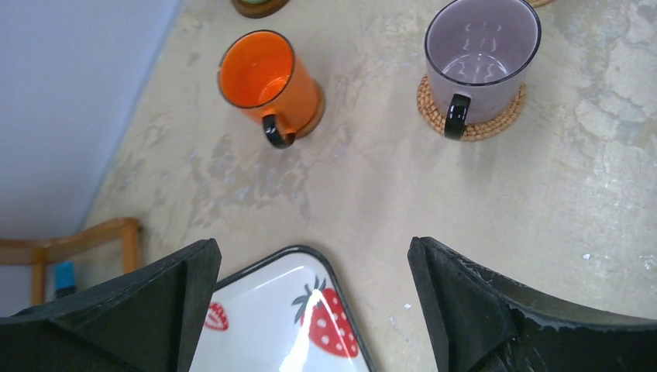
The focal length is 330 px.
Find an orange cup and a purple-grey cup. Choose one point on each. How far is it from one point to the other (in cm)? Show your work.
Orange cup: at (267, 85), depth ≈ 39.2 cm
Purple-grey cup: at (482, 40), depth ≈ 32.2 cm
Difference across the image ≈ 22.4 cm
Depth difference = 39.2 − 32.2 = 7.0 cm
Total distance = √(difference across the image² + depth difference²) = √(22.4² + 7.0²) = 23.5 cm
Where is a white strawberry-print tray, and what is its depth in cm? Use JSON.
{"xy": [261, 336], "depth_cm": 36.1}
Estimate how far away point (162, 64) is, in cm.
51.4
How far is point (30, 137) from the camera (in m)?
0.422
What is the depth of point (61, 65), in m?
0.431
